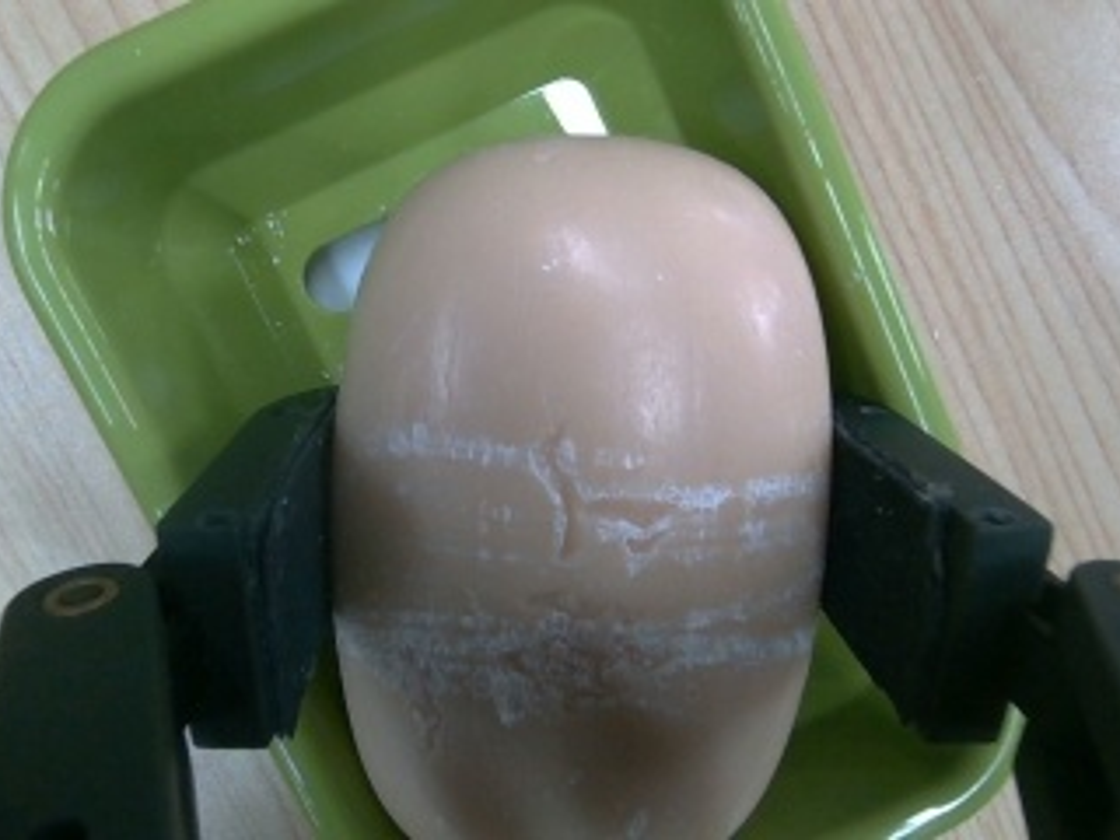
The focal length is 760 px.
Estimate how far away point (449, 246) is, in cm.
7.4
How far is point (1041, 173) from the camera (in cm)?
12.7
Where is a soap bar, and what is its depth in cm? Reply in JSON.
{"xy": [582, 446], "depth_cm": 7.0}
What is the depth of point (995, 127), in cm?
12.6
